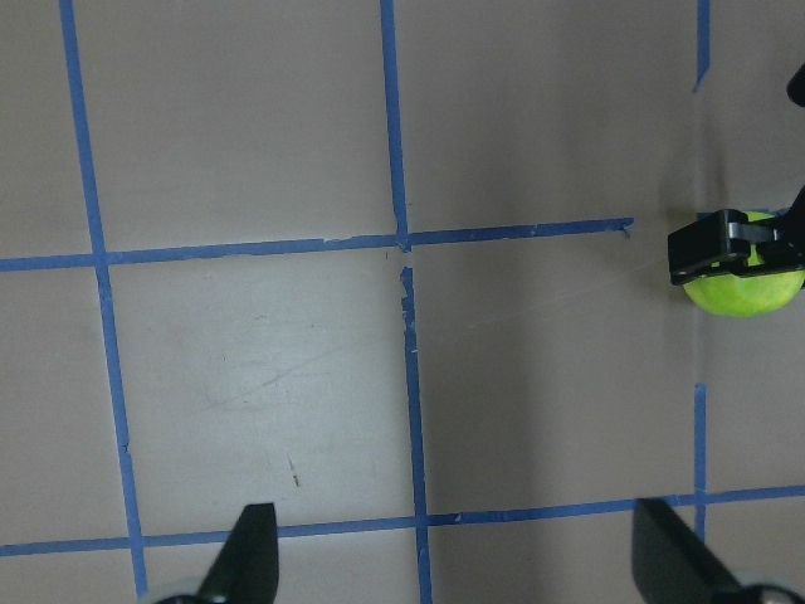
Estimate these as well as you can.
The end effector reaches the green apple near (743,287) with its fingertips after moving 225 mm right, 41 mm up and 260 mm forward.
